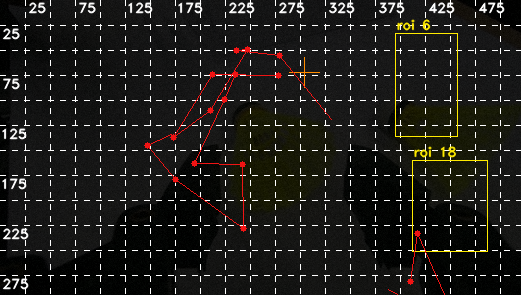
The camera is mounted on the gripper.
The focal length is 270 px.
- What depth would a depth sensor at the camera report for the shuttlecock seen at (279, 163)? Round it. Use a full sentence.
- From where the picture was taken, the shuttlecock seen at (279, 163) is about 0.18 m away.
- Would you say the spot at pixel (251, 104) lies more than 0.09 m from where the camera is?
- Yes
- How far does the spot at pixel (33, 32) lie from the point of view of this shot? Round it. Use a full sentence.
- The camera is separated from the spot at pixel (33, 32) by 0.26 m.
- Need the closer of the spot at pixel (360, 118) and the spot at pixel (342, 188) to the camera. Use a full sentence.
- Between the spot at pixel (360, 118) and the spot at pixel (342, 188), the one more in the foreground is the spot at pixel (342, 188).
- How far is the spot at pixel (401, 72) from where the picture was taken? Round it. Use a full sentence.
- In camera coordinates, the spot at pixel (401, 72) has a depth of 0.27 m.
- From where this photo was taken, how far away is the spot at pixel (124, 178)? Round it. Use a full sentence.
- From where the picture was taken, the spot at pixel (124, 178) is about 0.18 m away.
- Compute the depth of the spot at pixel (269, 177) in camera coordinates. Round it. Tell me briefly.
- The spot at pixel (269, 177) sits 0.18 m from the camera.
